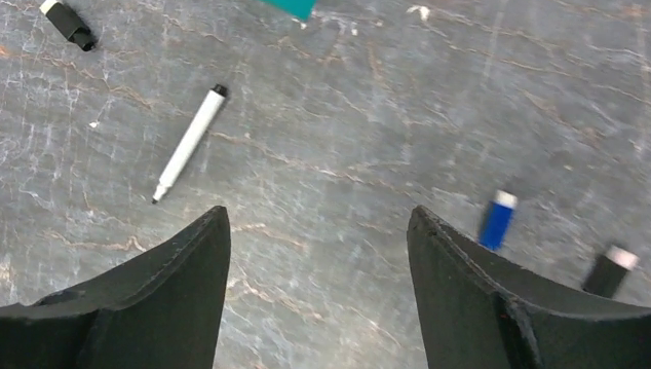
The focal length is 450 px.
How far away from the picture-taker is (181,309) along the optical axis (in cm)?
9.5

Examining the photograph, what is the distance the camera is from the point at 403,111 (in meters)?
0.261

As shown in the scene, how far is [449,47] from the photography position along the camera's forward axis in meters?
0.255

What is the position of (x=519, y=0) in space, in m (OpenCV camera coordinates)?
(0.111, -0.105, 0.248)

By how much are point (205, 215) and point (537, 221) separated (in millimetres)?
200

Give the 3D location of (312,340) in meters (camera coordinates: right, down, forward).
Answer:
(-0.008, 0.096, 0.279)

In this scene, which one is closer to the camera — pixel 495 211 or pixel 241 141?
pixel 495 211

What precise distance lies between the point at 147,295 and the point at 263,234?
20.0 cm

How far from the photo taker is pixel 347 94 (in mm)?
265

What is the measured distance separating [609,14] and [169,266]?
0.268m

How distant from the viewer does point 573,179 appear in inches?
9.93

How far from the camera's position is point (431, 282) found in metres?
0.115

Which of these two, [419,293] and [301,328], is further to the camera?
[301,328]

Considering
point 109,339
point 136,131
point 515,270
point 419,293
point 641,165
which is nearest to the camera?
point 109,339

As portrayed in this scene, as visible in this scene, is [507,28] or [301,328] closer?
[507,28]

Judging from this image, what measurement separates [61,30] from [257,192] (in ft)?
0.529

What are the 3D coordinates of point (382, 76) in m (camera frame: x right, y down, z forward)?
(0.034, -0.064, 0.261)

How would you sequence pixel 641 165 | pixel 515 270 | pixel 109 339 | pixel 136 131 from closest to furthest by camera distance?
pixel 109 339 → pixel 515 270 → pixel 641 165 → pixel 136 131

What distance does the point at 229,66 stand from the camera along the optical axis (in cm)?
27.3

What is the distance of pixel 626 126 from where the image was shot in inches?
9.69

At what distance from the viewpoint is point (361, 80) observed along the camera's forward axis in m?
0.263

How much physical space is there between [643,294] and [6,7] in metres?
0.436
